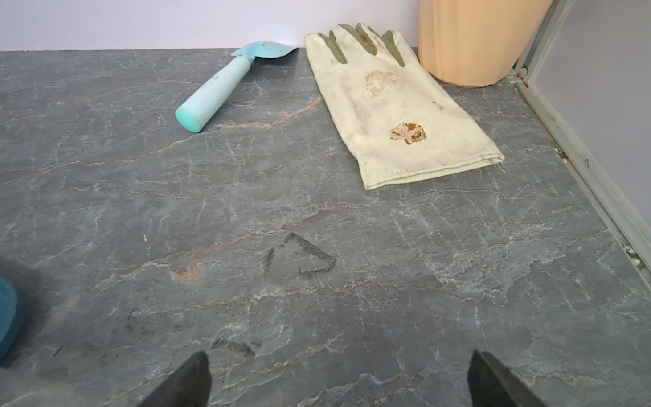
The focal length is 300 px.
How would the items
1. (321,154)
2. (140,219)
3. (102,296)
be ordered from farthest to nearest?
(321,154) → (140,219) → (102,296)

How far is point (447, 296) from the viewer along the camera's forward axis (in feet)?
0.64

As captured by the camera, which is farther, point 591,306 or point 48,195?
point 48,195

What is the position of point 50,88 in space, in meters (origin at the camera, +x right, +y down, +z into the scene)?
(-0.319, -0.124, 0.361)

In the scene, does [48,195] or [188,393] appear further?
[48,195]

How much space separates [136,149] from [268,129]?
125 mm

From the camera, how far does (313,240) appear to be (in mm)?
223

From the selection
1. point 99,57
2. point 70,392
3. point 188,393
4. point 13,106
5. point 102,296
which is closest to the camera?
point 188,393

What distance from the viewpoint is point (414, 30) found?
1.231 ft

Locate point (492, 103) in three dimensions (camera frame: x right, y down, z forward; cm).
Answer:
(18.2, -10.1, 31.8)

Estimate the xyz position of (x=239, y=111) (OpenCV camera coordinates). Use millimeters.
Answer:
(-90, -91, 322)

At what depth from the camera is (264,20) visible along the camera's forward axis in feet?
1.21

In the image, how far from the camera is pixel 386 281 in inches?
7.95

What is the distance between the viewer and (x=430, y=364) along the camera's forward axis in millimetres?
170

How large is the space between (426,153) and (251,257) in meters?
0.17

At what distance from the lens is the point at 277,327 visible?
0.613ft

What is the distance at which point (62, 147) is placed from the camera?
0.971 feet

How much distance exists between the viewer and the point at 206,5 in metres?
0.36

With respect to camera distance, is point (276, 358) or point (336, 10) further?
point (336, 10)

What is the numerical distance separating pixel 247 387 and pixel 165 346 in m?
0.06

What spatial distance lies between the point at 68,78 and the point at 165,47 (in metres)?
0.12

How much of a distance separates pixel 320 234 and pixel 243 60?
8.99 inches

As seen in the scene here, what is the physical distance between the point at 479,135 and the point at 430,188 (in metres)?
0.08
